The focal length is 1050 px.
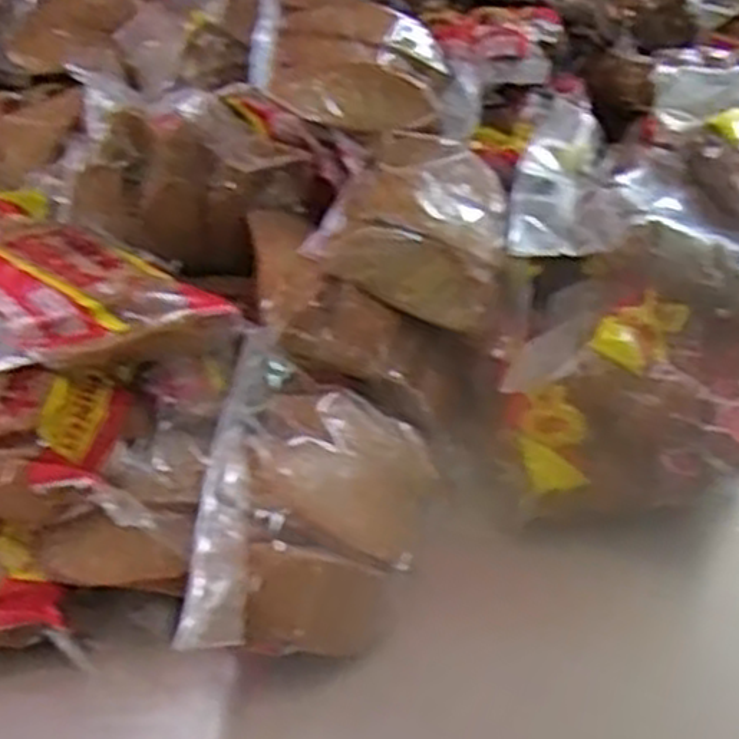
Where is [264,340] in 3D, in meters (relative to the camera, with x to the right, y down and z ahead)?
(-0.048, -0.013, 0.481)

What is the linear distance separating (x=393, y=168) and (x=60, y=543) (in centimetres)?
24.0

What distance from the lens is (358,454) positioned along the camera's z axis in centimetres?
46.4

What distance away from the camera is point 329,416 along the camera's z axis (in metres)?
0.473

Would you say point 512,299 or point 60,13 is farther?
point 60,13

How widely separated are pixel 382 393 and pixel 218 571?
13.0 centimetres

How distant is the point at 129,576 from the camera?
1.486ft

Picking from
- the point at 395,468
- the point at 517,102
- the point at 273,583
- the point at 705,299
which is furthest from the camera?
the point at 517,102

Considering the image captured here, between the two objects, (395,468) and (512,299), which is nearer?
(395,468)

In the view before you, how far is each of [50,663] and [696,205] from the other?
1.279 ft

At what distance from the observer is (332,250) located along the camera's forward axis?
1.623 feet

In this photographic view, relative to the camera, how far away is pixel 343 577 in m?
0.442

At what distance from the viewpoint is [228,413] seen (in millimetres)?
450

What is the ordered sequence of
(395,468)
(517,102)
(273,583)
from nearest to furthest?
(273,583), (395,468), (517,102)

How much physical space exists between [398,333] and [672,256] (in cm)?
13.8

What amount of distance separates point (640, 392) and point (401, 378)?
0.366ft

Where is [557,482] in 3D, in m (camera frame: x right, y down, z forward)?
(0.089, 0.054, 0.498)

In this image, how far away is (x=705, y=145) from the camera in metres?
0.563

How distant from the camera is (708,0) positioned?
71.0 centimetres

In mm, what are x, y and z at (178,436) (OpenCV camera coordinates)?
(-85, 30, 467)

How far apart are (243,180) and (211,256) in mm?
45

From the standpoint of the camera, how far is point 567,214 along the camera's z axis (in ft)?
1.764

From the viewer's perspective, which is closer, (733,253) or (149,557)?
(149,557)
